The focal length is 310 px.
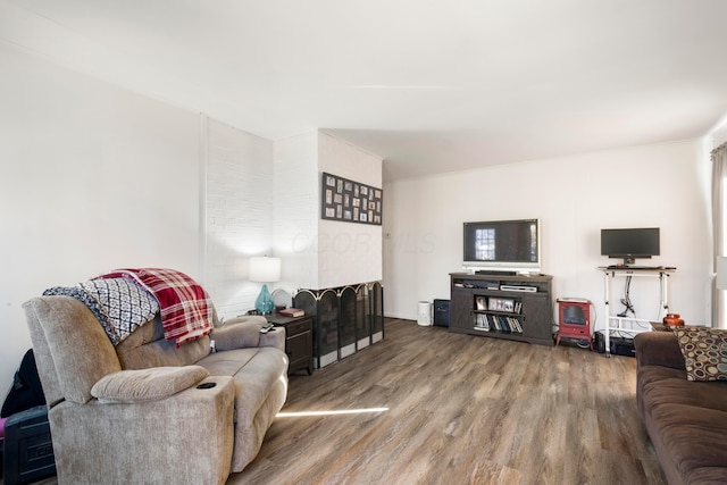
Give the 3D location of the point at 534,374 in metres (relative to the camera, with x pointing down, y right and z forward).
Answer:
(1.33, 1.72, 3.11)

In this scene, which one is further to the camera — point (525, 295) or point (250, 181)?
point (525, 295)

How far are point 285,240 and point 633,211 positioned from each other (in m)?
4.40

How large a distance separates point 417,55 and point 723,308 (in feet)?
13.3

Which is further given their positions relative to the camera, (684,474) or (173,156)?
(173,156)

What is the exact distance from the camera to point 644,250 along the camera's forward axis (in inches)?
145

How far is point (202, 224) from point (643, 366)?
376 cm

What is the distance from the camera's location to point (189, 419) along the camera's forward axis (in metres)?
1.44

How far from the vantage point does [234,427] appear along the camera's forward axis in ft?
5.41

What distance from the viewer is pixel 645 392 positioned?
1.90 metres

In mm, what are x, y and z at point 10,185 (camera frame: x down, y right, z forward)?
(-360, -2238, 1959)

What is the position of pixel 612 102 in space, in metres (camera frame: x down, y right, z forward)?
(-1.24, 2.22, 2.74)

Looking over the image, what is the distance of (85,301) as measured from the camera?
1.65 metres

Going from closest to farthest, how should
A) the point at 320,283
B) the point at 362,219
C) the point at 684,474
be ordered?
the point at 684,474 → the point at 320,283 → the point at 362,219

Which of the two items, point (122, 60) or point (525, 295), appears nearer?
point (122, 60)

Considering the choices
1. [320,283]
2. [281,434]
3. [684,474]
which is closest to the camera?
[684,474]

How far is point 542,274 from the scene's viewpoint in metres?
4.42

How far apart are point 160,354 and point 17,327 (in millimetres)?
954

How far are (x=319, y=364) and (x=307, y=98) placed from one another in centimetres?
260

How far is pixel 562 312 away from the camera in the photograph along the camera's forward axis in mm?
4051

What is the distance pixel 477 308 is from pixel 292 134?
11.5 feet

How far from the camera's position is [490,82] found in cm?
244

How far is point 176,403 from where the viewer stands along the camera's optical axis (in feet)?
4.73
